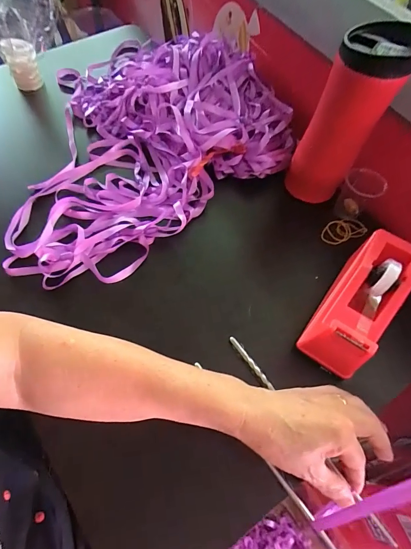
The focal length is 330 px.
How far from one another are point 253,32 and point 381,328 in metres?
0.55

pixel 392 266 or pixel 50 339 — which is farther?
pixel 392 266

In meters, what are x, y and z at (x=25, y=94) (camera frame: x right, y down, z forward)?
(-0.336, -0.329, 0.581)

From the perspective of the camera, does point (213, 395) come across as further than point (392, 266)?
No

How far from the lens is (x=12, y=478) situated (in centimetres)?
30.1

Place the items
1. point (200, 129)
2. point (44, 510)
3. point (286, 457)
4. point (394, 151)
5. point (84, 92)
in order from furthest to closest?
point (84, 92)
point (200, 129)
point (394, 151)
point (44, 510)
point (286, 457)

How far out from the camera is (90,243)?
0.40m

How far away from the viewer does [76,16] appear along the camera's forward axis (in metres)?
1.24

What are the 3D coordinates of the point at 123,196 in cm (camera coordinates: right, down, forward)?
(-12.1, -10.8, 45.7)

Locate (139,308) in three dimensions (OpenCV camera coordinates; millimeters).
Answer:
(-148, 76, 688)

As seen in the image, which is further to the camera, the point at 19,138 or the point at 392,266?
the point at 19,138

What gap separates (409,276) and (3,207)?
77.4 cm

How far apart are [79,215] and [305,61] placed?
1.819ft

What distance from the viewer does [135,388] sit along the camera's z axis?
0.27 meters

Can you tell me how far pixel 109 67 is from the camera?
24.07 inches

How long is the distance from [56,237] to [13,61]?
0.36m

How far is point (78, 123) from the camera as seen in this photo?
0.54 metres

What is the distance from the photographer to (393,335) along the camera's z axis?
0.67 m

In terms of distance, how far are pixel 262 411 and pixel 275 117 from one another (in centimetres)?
41.7

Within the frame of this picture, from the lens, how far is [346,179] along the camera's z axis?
1.499 ft

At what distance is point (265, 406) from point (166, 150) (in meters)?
0.37

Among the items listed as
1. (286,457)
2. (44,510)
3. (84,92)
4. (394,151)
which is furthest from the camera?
(84,92)

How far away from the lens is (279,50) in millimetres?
650
